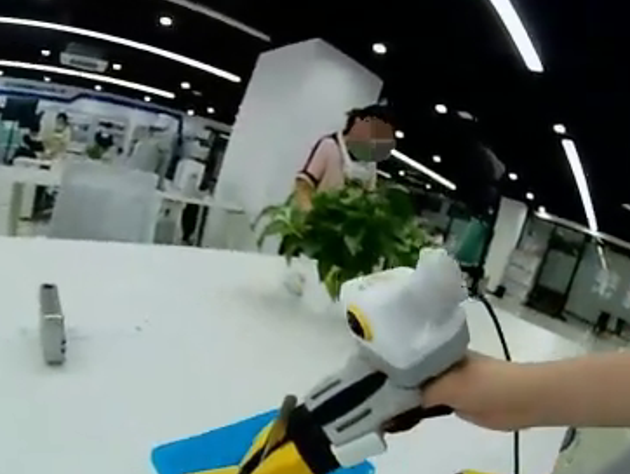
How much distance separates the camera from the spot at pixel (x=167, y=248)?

Around 43.0 inches

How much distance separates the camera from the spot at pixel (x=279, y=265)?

Around 49.6 inches

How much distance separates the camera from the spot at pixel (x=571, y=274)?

Around 173.1 inches

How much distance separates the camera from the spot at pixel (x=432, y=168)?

Around 202.3 inches

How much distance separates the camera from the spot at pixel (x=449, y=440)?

Around 17.2 inches

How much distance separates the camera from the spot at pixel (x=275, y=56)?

Around 137.7 inches

